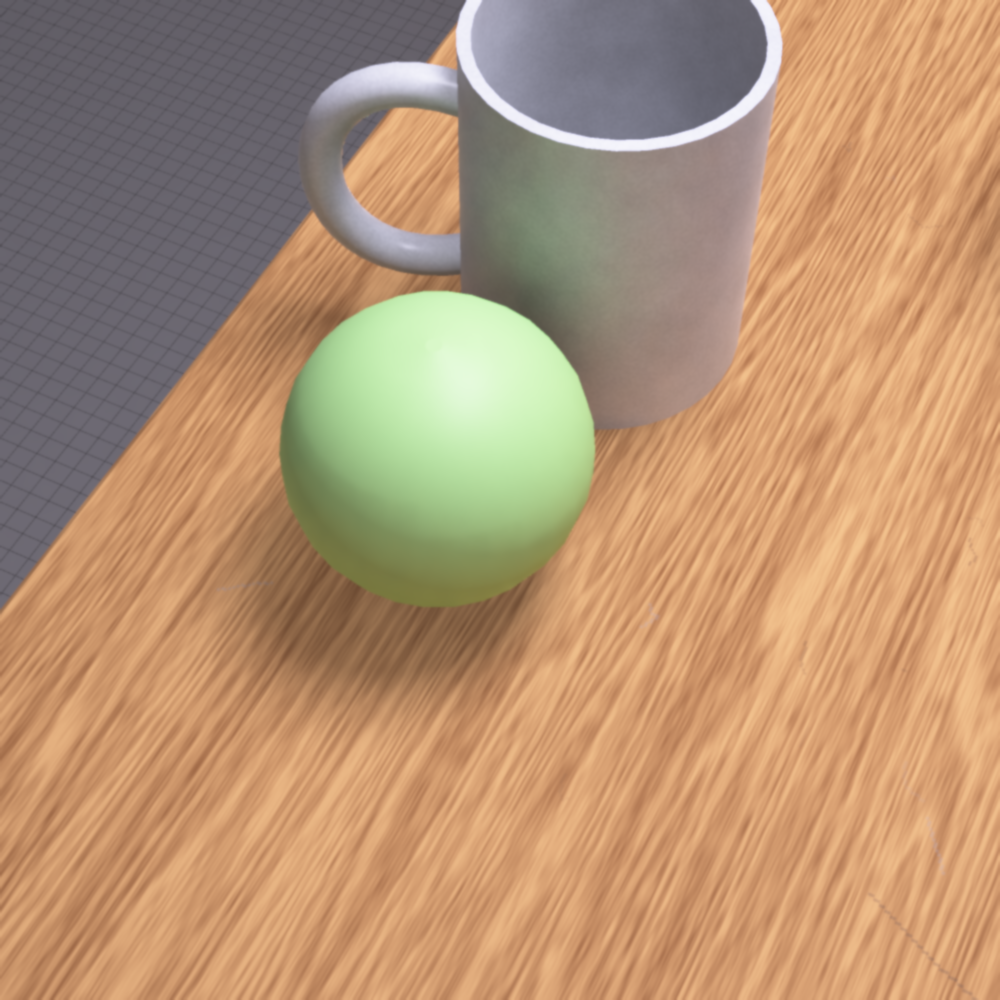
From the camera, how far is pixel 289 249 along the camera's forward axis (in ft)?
1.641

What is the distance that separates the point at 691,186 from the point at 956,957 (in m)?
0.164

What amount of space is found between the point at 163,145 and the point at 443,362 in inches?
56.54

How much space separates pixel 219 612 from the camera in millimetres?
434

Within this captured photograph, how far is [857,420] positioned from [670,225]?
3.27 inches

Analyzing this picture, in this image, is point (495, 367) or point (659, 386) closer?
point (495, 367)

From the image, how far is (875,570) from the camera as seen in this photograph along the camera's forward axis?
1.449 ft

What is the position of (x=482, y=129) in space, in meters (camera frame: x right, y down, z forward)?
(-0.004, -0.078, 0.410)

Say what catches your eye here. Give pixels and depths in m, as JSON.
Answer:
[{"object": "ball", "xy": [437, 449], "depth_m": 0.385}]

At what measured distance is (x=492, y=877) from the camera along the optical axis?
1.300 ft

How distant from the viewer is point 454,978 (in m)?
0.383

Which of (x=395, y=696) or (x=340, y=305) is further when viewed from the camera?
(x=340, y=305)

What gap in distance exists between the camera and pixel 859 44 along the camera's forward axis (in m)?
0.548

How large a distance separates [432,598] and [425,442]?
0.126 feet

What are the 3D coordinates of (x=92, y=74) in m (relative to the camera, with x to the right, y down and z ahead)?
(-0.379, -0.395, 1.822)

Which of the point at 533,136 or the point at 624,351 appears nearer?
the point at 533,136

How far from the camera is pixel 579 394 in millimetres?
409

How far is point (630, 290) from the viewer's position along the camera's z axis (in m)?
0.427
